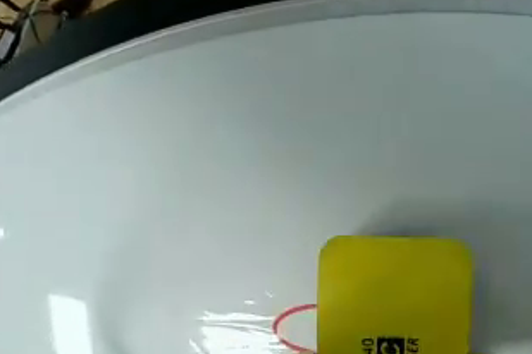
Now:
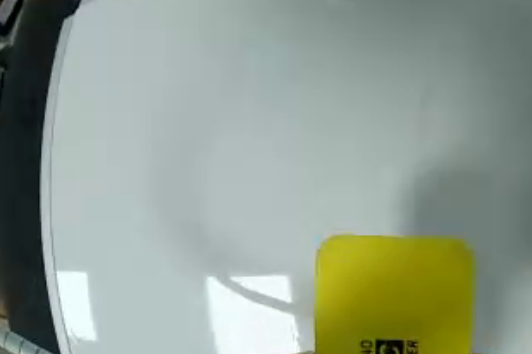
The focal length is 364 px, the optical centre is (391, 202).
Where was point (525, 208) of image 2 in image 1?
out of view
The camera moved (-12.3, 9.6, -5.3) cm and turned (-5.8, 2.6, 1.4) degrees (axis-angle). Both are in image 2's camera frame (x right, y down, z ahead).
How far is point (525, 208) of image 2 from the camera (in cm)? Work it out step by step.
Same point in image 1: out of view, so can't triangulate
Depth by eye ≈ 19.3 cm
